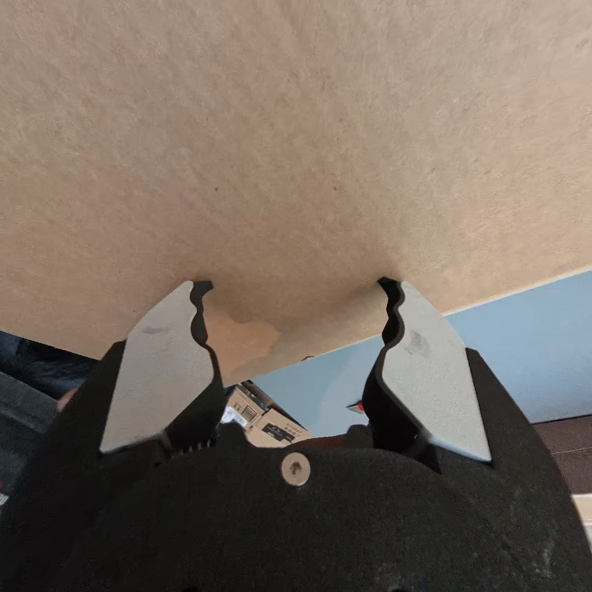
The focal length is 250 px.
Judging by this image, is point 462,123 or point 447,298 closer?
point 462,123

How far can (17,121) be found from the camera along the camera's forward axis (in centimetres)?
8.5

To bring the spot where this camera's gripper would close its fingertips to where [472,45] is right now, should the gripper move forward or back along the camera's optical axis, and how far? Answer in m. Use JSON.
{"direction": "back", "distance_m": 0.075}

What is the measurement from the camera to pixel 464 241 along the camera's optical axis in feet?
0.381

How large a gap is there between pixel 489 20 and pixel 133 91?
0.338 ft

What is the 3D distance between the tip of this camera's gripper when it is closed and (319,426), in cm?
30.5

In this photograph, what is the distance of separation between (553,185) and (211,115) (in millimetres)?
129

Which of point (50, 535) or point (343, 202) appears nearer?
point (50, 535)

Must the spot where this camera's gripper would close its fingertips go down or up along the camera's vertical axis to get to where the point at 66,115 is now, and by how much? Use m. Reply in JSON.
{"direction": "up", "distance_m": 0.052}

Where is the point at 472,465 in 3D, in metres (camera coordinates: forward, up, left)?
(0.055, -0.037, -0.039)

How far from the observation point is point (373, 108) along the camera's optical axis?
80 mm

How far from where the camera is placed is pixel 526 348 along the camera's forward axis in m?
0.224

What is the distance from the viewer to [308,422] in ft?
1.207

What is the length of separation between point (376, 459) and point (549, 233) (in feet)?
0.426

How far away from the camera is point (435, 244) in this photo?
117 millimetres

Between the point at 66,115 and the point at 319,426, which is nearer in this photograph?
the point at 66,115

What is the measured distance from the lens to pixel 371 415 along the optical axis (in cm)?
7.4

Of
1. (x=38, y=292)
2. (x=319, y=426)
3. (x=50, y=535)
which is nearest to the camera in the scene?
(x=50, y=535)

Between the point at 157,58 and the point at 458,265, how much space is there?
14.5cm

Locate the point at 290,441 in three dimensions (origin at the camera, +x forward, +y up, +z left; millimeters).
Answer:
(751, -441, 16)

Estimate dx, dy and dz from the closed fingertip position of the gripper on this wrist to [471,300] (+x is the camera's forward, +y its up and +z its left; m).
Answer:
(0.001, -0.012, -0.103)

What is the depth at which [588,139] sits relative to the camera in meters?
0.085

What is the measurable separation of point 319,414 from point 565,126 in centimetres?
35.5

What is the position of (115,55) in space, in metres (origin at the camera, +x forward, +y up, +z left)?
(0.072, 0.070, 0.052)

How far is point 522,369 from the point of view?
0.238m

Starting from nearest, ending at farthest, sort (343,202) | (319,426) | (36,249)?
(343,202), (36,249), (319,426)
